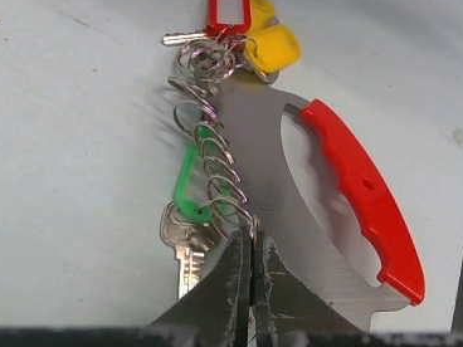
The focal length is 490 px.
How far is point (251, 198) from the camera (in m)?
0.222
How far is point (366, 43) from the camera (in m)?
0.310
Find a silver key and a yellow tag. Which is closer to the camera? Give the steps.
Silver key: at (191, 242), depth ≈ 19.9 cm
Yellow tag: at (272, 47), depth ≈ 25.9 cm
Depths: 19.9 < 25.9
Answer: silver key
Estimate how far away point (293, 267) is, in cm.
21.2
